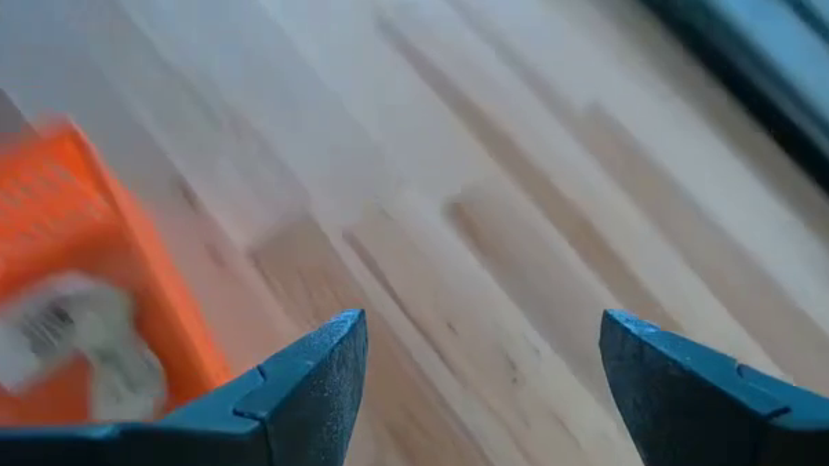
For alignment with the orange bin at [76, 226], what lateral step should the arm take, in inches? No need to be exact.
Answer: left by 7in
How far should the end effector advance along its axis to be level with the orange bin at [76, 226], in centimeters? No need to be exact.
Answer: ~10cm
